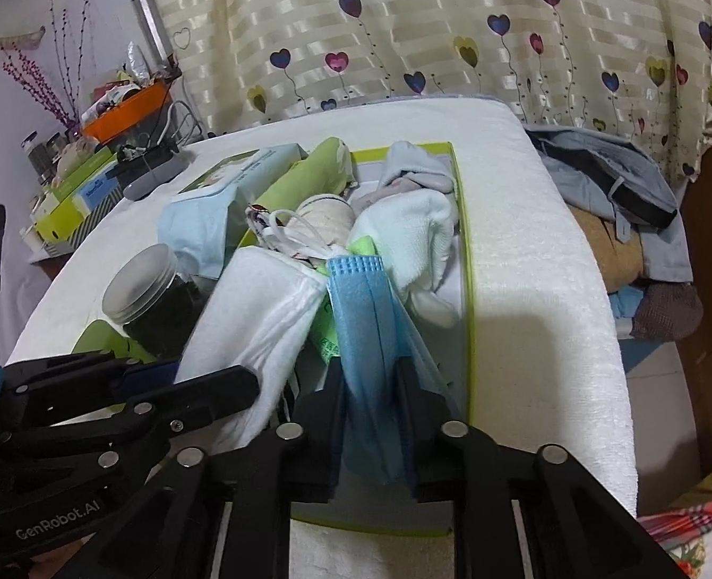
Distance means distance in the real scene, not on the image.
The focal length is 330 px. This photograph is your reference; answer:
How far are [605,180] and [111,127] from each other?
3.753 ft

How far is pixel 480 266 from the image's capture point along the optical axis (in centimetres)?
19.8

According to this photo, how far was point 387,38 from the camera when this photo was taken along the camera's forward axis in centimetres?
50.3

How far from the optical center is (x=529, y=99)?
545mm

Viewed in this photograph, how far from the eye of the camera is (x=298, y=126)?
48.2 cm

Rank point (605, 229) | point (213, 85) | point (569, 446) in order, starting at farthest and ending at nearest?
1. point (213, 85)
2. point (605, 229)
3. point (569, 446)

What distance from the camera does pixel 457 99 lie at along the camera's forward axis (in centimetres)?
42.8

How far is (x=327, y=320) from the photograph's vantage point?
14.1 cm

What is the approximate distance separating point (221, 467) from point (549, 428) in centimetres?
13.6

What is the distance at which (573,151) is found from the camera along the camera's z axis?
44.9 centimetres

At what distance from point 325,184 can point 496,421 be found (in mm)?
201

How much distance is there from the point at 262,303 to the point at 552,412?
0.467 ft

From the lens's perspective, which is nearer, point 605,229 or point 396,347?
point 396,347

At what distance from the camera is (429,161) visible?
0.722 feet

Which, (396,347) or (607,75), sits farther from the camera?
(607,75)

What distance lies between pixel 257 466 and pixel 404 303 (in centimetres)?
9.6

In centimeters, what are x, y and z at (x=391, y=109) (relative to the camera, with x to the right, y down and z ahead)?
(5.2, -27.3, 44.2)

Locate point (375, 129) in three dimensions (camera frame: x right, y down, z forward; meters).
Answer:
(0.024, -0.213, 0.398)

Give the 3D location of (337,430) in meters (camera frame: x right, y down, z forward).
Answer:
(-0.005, 0.037, 0.082)

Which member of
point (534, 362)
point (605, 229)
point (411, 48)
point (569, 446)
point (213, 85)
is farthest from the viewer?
point (213, 85)

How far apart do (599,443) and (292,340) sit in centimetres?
14.9

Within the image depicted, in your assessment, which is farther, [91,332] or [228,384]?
[91,332]

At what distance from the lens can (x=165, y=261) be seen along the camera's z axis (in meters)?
0.19
